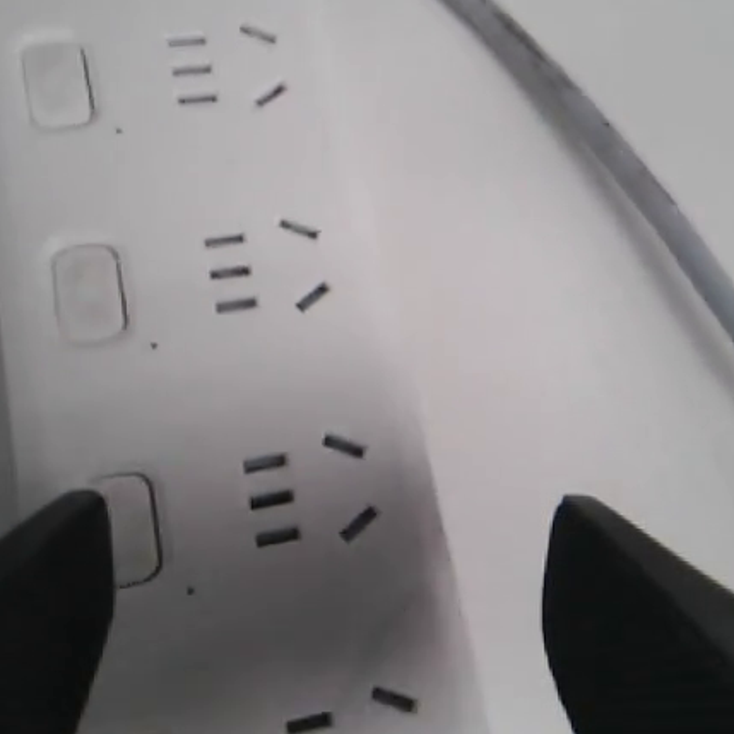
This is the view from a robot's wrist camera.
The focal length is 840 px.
Which direction and how far sideways to align the fingertips with the power strip at (197, 336) in mm?
Answer: 24 mm left.
if the hand moves 90 mm straight ahead, does it still fall short of the power strip at (197, 336)
Reply YES or NO.
Answer: NO.
